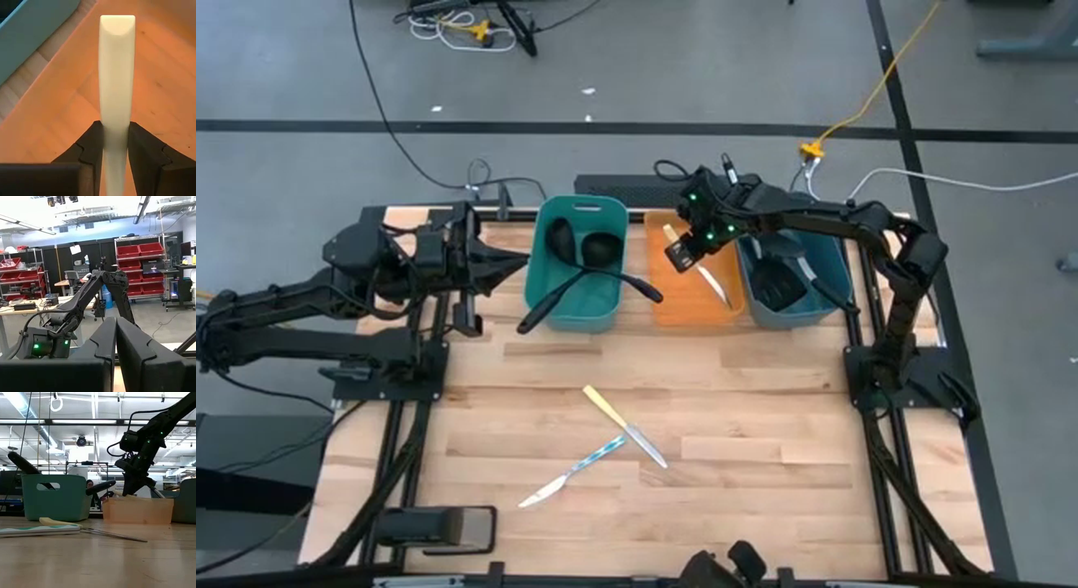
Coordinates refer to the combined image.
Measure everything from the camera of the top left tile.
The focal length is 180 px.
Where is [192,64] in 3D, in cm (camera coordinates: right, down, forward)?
(9.5, -3.4, 17.6)

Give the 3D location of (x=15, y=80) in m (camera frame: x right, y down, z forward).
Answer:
(-0.102, -0.022, 0.220)

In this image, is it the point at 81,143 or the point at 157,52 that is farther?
the point at 157,52

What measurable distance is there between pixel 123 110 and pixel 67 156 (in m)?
0.045

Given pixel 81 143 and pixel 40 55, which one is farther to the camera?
pixel 40 55

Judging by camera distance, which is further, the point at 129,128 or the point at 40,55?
the point at 40,55

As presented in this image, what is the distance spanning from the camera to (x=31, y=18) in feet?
0.535

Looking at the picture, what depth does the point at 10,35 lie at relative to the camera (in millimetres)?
158

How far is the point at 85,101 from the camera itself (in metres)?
0.198

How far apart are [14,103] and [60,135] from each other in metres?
0.071

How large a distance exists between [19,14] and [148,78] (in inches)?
5.27

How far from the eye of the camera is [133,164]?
0.089m

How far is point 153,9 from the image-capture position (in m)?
0.182

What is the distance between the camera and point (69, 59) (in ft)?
0.538

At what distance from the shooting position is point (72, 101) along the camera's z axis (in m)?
0.201

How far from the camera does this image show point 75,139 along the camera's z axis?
0.197m

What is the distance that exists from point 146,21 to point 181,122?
4.46 inches

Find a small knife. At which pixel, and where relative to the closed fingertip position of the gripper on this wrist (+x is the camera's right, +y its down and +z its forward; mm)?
[117,70], offset (-2, -33, -16)
